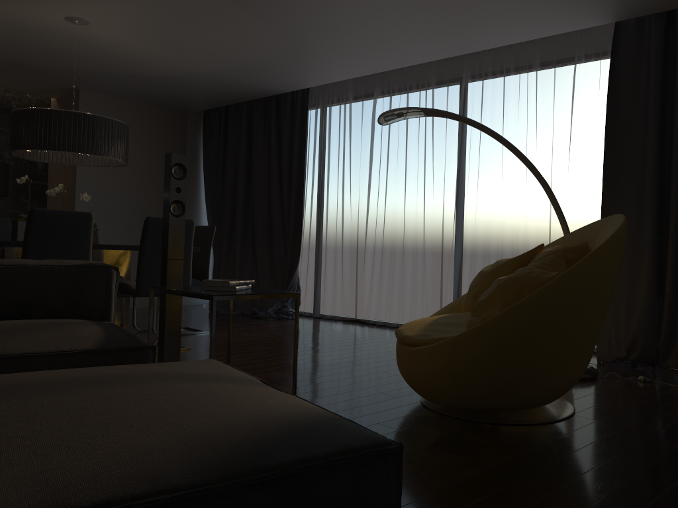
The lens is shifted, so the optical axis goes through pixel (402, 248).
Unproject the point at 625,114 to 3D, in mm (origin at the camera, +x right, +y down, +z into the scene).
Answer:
(1655, -999, 4334)

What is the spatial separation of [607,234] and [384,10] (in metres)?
2.42

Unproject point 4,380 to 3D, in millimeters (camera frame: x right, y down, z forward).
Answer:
(-918, 304, 1342)

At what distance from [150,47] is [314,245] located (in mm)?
2646

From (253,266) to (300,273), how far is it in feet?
2.13

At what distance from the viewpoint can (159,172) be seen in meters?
7.28

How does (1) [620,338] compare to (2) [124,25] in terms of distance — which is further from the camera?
(2) [124,25]

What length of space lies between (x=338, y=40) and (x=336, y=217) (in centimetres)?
227

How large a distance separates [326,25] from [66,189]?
4.11m

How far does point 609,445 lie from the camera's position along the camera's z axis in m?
2.40

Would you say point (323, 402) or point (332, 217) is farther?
point (332, 217)

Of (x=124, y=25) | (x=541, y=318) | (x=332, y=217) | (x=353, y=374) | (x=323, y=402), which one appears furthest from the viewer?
(x=332, y=217)

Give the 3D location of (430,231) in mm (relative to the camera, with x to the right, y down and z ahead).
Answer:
(267, -169, 5764)

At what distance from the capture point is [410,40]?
15.5 feet

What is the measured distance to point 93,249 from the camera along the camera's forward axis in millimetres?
4609

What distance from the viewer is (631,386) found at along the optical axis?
140 inches

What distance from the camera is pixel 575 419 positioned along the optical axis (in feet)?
9.13

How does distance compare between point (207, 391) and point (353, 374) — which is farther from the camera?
point (353, 374)

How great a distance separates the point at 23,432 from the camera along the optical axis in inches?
39.3

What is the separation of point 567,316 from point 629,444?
61cm

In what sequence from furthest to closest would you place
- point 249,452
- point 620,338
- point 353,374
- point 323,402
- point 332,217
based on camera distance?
1. point 332,217
2. point 620,338
3. point 353,374
4. point 323,402
5. point 249,452

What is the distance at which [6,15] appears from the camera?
449 centimetres

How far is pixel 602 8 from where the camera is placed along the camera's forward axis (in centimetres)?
401
